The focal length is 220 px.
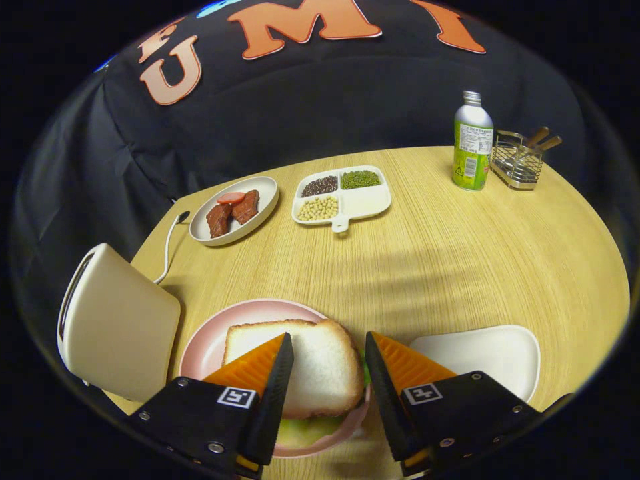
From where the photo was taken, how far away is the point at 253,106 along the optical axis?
0.490 m

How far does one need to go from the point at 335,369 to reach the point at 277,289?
0.495ft

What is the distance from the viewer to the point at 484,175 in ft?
0.877

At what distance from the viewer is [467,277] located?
7.79 inches

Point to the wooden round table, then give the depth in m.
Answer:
(461, 261), 0.216 m

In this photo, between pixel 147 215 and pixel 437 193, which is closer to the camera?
pixel 437 193

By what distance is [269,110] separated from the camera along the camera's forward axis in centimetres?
49.9

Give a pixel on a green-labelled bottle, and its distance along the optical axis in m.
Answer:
(471,143), 0.233 m

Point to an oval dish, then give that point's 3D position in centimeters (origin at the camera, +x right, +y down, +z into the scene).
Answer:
(265, 193), at (-11.5, -11.3, 43.9)

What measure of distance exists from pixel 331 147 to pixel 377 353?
59.9cm

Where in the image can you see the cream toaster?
(119, 324)

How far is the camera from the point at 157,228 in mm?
527

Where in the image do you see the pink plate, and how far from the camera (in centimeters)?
(205, 349), 18.5 centimeters

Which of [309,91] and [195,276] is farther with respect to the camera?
[309,91]

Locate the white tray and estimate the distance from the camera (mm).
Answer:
(488, 353), 122 mm

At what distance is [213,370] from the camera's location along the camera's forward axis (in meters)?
0.172

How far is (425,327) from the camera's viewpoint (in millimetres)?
174

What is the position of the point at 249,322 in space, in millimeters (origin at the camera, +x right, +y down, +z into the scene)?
(-77, 100, 211)

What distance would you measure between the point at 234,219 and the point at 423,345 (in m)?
0.385

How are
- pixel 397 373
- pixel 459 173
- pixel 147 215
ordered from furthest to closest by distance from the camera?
pixel 147 215, pixel 459 173, pixel 397 373

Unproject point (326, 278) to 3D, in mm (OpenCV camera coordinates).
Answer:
(7, 51, 252)

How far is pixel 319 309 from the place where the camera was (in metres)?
0.222

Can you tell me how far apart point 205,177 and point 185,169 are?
114mm
